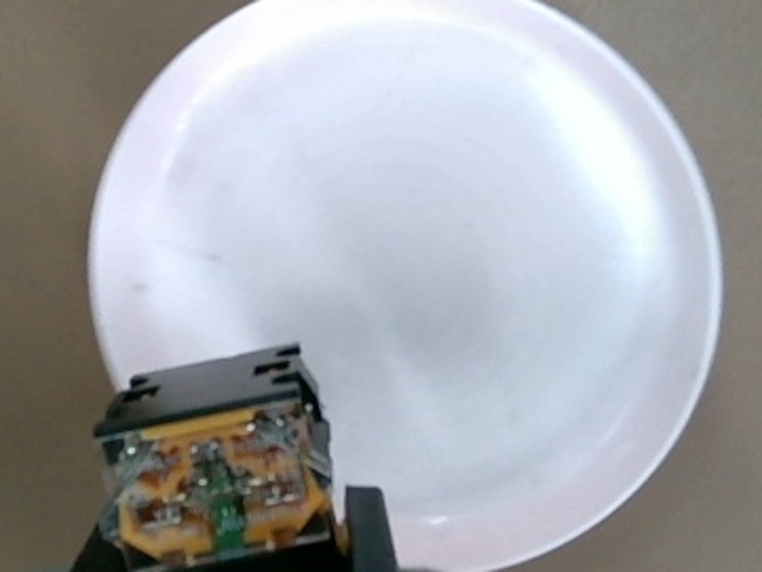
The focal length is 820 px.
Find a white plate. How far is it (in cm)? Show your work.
Position in the image: (397, 172)
Opposite edges: (155, 84), (687, 416)
Size in the image = √((687 − 155)² + (416 − 84)²) = 627 px
Real size ≈ 18.1 cm
Distance = focal length × real size ÷ size in the image = 820 × 18.1 ÷ 627 = 23.7 cm
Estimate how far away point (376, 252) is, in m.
0.25
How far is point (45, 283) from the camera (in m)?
0.28
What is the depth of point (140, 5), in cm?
25.7
